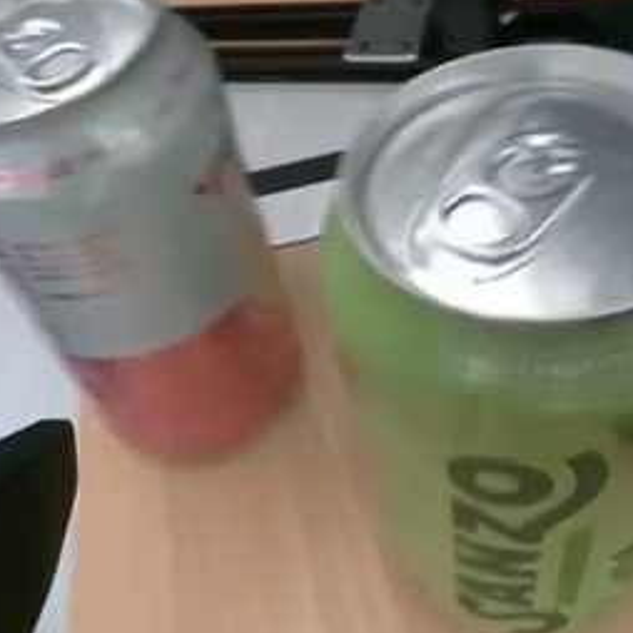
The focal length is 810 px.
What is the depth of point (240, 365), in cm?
21.0
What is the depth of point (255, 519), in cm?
22.1
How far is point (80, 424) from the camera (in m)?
0.251
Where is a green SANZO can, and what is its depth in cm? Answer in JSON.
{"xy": [547, 287], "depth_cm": 10.1}
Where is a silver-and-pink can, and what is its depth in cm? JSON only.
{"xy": [83, 170], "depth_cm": 15.0}
